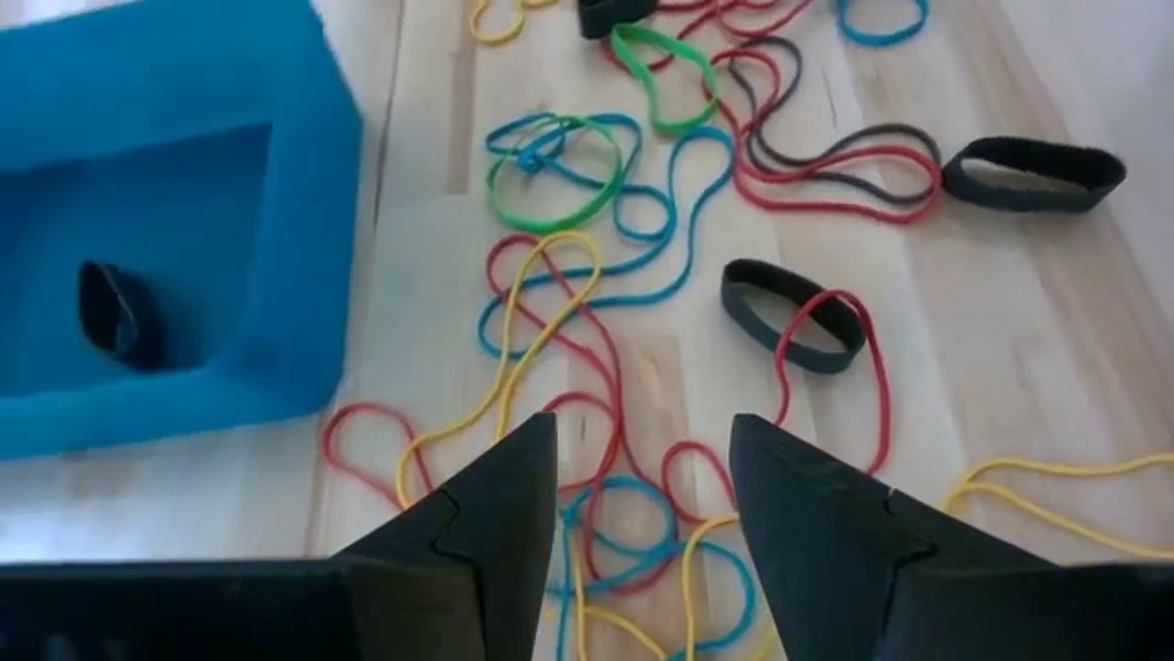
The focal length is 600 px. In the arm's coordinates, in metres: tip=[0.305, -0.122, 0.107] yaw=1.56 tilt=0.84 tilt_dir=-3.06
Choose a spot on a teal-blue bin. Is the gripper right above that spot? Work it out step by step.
Teal-blue bin: pixel (180, 127)
Going straight down, the gripper lands at: (654, 533)
Offset right in the picture ≈ -0.236 m
Offset up in the picture ≈ 0.205 m
Picture right, in the arm's axes = (cos(yaw), sin(yaw)) = (cos(1.56), sin(1.56)) = (0.011, 1.000)
Picture up, in the arm's axes = (-sin(yaw), cos(yaw)) = (-1.000, 0.011)
Move = offset right · picture right + offset up · picture up = -0.236 · (0.011, 1.000) + 0.205 · (-1.000, 0.011) = (-0.208, -0.234) m
Target = tip + move = (0.305, -0.122) + (-0.208, -0.234) = (0.097, -0.356) m
Length of the move = √((-0.208)² + (-0.234)²) = 0.313 m
Lined up (within 0.02 m)? 0.313 ≥ 0.02, so no
